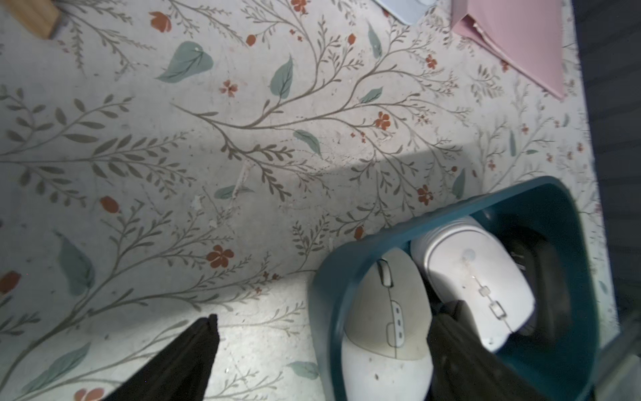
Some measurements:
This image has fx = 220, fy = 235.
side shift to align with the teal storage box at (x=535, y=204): 7 inches right
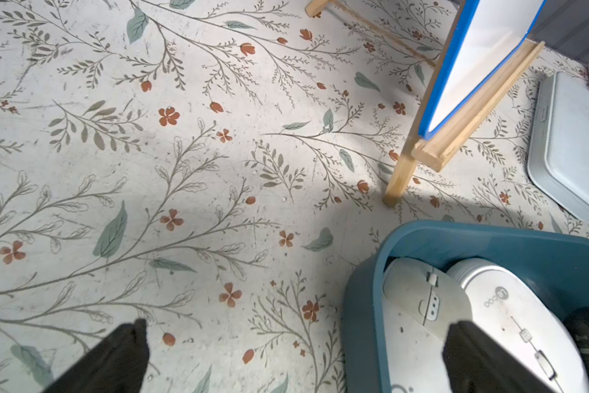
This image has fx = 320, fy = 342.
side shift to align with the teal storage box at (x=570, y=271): 9 inches right
